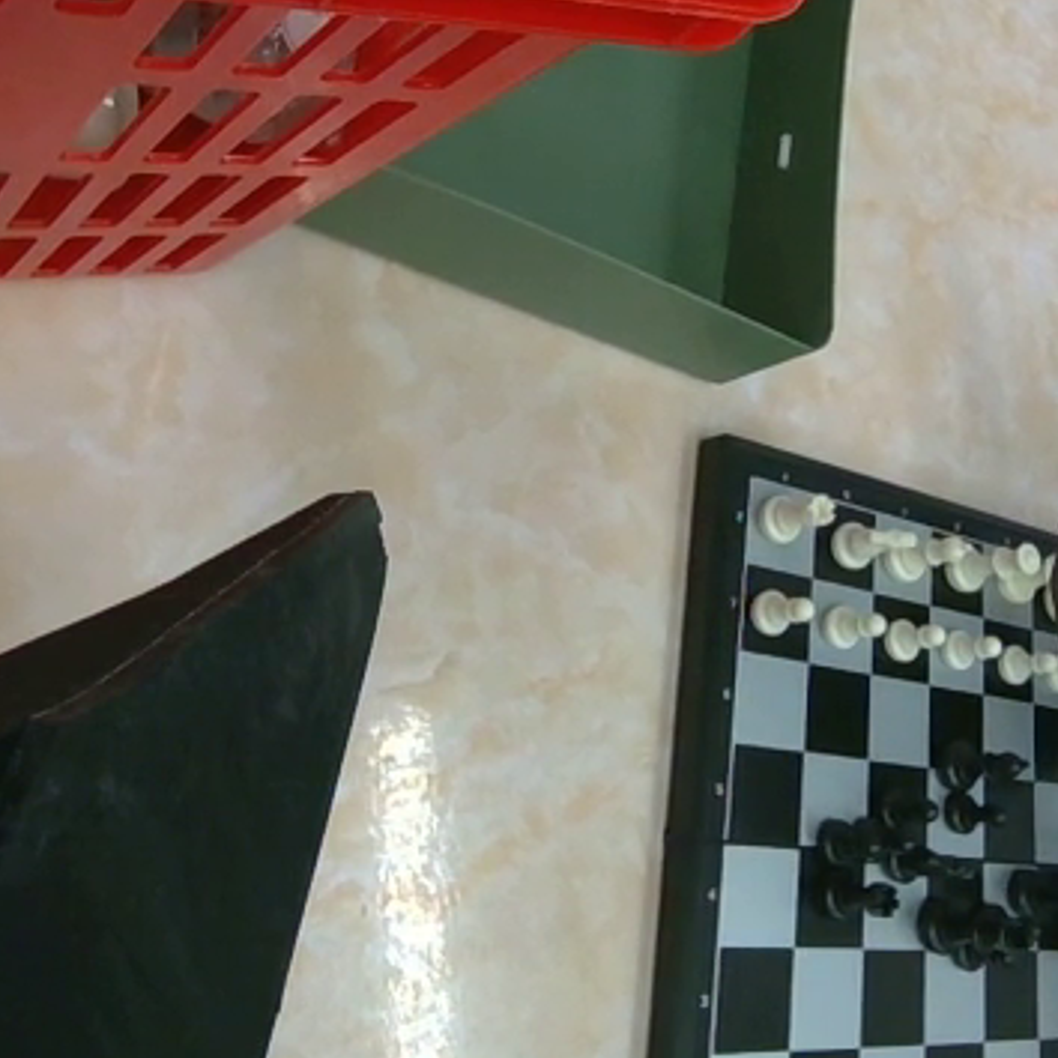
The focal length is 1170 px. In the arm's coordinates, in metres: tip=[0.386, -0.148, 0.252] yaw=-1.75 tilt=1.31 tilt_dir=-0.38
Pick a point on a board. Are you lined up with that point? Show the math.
Board: at (790, 999)
Where the gripper would land, going straight down: (223, 695)
Offset right in the picture ~ 0.193 m
Offset up in the picture ~ -0.088 m
Picture right, in the arm's axes = (cos(yaw), sin(yaw)) = (cos(-1.75), sin(-1.75)) = (-0.178, -0.984)
Picture up, in the arm's axes = (-sin(yaw), cos(yaw)) = (0.984, -0.178)
Move = offset right * picture right + offset up * picture up = 0.193 * (-0.178, -0.984) + (-0.088) * (0.984, -0.178) = (-0.121, -0.174) m
Target = tip + move = (0.386, -0.148) + (-0.121, -0.174) = (0.265, -0.322) m
Distance to move = sqrt((-0.121)**2 + (-0.174)**2) = 0.212 m
Lined up (within 0.02 m)? 0.212 >= 0.02, so no
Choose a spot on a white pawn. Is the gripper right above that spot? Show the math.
White pawn: at (790, 515)
Where the gripper would land, going straight down: (223, 695)
Offset right in the picture ~ 0.187 m
Offset up in the picture ~ 0.075 m
Picture right, in the arm's axes = (cos(yaw), sin(yaw)) = (cos(-1.75), sin(-1.75)) = (-0.178, -0.984)
Picture up, in the arm's axes = (-sin(yaw), cos(yaw)) = (0.984, -0.178)
Move = offset right * picture right + offset up * picture up = 0.187 * (-0.178, -0.984) + 0.075 * (0.984, -0.178) = (0.041, -0.197) m
Target = tip + move = (0.386, -0.148) + (0.041, -0.197) = (0.427, -0.345) m
Distance to move = sqrt(0.041**2 + (-0.197)**2) = 0.201 m
Lined up (within 0.02 m)? 0.201 >= 0.02, so no
